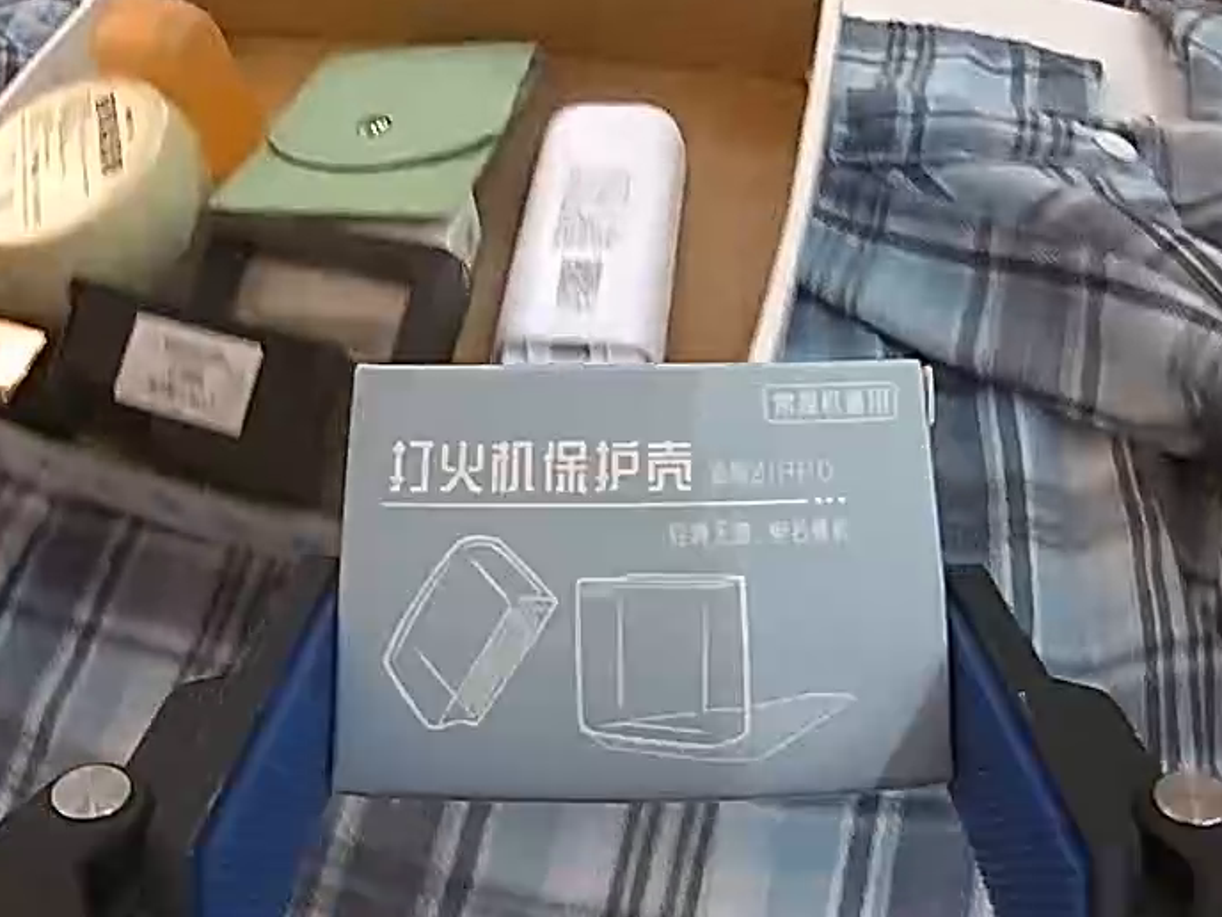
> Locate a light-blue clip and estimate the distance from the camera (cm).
This photo doesn't show any light-blue clip.
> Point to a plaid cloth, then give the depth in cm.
(1079, 356), 23.8 centimetres
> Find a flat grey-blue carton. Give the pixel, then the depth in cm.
(634, 569), 10.7 centimetres
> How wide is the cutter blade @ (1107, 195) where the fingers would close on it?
No cutter blade in view, so I can't say.
